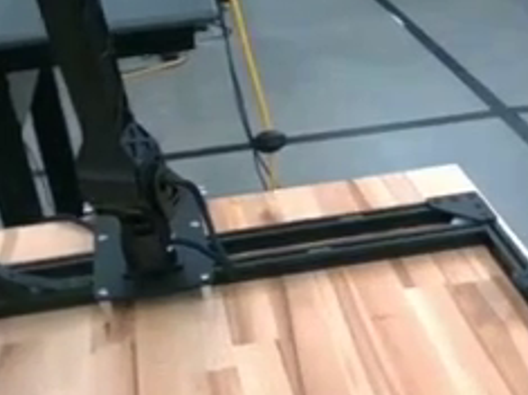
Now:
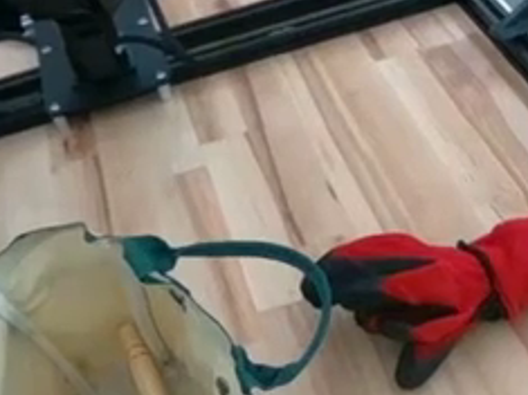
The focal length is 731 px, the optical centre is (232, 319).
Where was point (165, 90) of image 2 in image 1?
[206, 290]
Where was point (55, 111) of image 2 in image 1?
[102, 295]
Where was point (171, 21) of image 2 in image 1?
[219, 227]
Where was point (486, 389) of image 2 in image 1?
out of view
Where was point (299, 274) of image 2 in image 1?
out of view
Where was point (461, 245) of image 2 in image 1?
out of view
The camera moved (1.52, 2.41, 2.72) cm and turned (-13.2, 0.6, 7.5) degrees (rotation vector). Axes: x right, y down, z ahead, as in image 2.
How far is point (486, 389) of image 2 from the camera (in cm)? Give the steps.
Same point in image 1: out of view, so can't triangulate
Depth by eye ≈ 46.8 cm
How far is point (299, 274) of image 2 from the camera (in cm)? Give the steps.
Same point in image 1: out of view, so can't triangulate
Depth by eye ≈ 55.2 cm
